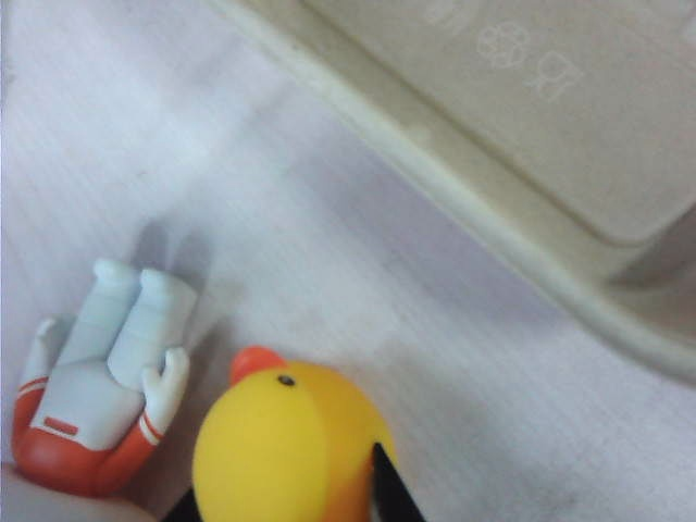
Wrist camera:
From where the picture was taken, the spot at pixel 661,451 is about 11 cm away.
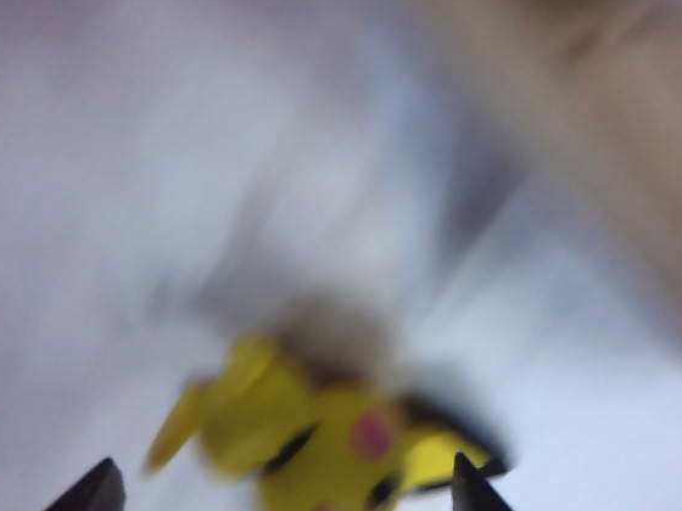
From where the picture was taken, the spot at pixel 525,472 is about 14 cm away.
